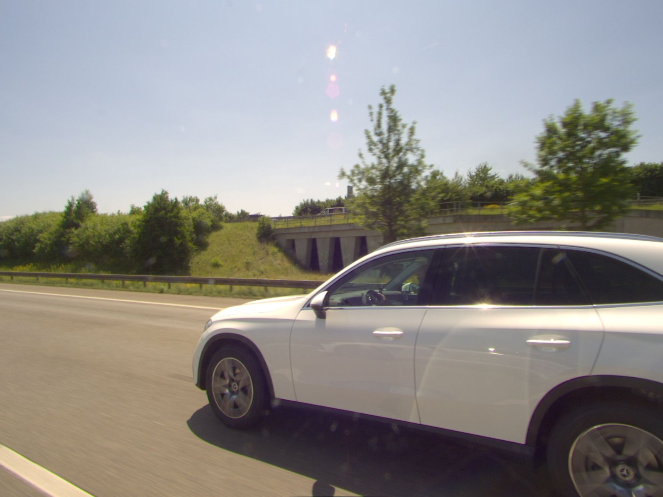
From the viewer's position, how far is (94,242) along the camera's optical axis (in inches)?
1559

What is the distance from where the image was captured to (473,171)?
5868cm

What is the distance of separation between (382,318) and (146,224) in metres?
35.6

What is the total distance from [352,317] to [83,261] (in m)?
48.1

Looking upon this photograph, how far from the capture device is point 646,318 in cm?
226

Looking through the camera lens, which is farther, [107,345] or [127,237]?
[127,237]

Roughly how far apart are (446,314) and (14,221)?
70007 mm

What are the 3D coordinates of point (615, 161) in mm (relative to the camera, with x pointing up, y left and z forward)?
(3200, -10908, 15515)

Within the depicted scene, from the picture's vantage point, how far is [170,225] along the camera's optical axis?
3676 cm

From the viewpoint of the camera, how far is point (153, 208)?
3574cm

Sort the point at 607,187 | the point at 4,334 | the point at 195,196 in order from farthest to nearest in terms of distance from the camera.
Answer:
the point at 195,196 > the point at 607,187 > the point at 4,334

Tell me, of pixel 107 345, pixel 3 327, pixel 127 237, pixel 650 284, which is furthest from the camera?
pixel 127 237

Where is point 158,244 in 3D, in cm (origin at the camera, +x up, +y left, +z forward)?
(29, 1460, 3470)

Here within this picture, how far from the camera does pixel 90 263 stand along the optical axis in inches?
1687

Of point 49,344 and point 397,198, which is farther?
point 397,198

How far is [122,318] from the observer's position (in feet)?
35.7

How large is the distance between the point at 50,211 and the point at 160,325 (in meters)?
66.9

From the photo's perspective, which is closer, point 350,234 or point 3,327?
point 3,327

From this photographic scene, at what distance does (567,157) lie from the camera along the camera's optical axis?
54.5ft

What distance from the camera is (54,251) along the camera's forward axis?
144ft

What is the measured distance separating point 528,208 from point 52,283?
1092 inches

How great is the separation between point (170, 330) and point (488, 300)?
7.22m

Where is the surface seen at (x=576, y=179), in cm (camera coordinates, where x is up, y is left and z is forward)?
(299, -1113, 1839)
